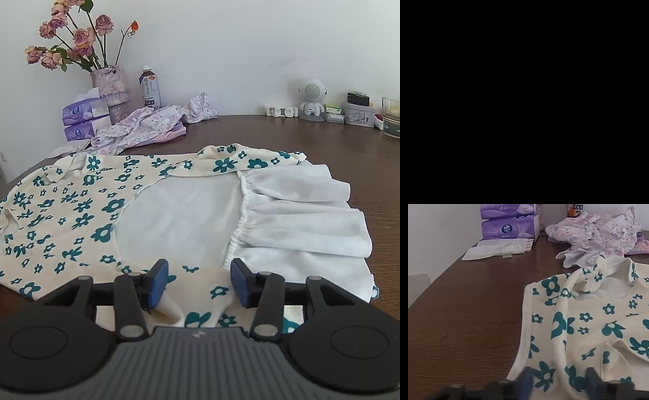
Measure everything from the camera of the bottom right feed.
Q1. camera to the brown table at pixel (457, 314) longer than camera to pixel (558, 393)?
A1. yes

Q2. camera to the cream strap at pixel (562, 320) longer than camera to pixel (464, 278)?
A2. no

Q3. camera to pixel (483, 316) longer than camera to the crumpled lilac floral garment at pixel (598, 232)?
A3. no

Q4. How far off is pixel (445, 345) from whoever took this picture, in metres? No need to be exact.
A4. 0.23 m

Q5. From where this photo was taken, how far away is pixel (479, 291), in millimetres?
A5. 338 mm

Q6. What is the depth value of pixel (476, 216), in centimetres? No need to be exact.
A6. 75 cm

